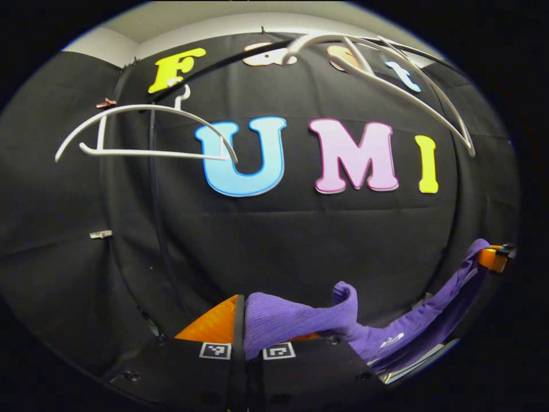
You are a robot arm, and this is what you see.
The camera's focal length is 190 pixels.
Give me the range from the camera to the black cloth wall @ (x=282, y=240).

61.2 cm.

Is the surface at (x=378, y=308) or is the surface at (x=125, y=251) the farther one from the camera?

The surface at (x=378, y=308).

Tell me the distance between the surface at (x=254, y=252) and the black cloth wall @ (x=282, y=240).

10.8 cm.

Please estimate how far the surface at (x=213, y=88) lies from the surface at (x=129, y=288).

109.9 cm.

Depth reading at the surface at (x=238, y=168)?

58.1 cm.

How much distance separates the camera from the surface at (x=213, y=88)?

54.8 cm.

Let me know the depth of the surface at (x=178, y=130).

55.9 cm.

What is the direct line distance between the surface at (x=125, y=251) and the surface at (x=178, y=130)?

64.4 cm.

